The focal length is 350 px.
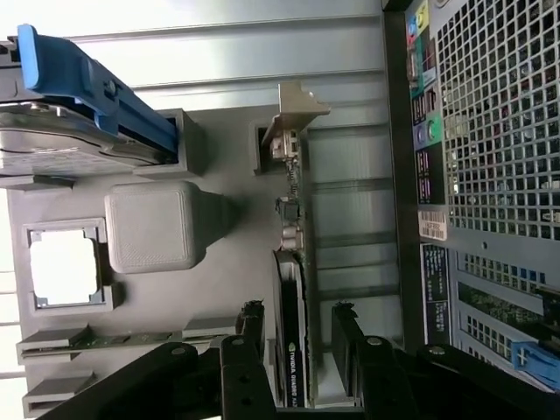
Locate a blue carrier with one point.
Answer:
(105, 82)

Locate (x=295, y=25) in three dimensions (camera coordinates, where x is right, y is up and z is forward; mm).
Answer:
(12, 137, 248)

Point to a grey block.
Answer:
(154, 227)

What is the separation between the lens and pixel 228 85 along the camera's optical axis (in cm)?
25.1

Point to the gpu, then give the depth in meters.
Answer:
(291, 297), 0.174 meters

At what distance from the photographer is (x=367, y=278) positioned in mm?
255

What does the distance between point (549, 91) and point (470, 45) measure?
58 millimetres

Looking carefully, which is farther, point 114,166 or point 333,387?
point 333,387

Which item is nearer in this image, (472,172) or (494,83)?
(494,83)

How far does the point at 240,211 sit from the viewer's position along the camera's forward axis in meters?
0.248

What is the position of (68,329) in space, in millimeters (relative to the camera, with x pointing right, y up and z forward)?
(-150, -82, 243)

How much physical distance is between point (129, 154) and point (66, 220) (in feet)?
0.375

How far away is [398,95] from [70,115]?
199mm

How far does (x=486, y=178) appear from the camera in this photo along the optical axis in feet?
0.531

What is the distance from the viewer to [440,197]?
0.205 meters

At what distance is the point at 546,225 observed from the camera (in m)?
0.128

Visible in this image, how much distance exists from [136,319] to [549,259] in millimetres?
245

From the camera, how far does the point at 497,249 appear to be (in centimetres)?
15.7

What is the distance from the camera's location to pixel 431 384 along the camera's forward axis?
3.69 inches

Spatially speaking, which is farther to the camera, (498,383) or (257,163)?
(257,163)
